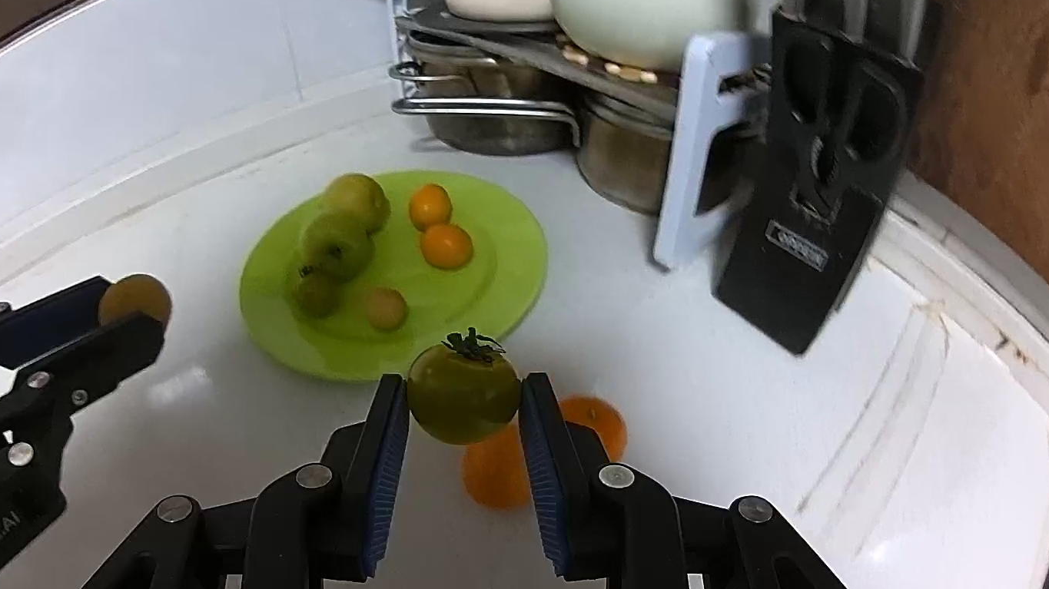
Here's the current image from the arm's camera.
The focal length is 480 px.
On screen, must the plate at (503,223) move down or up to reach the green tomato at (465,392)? down
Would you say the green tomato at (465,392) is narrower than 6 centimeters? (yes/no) yes
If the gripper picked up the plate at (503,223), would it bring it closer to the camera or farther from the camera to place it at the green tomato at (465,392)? closer
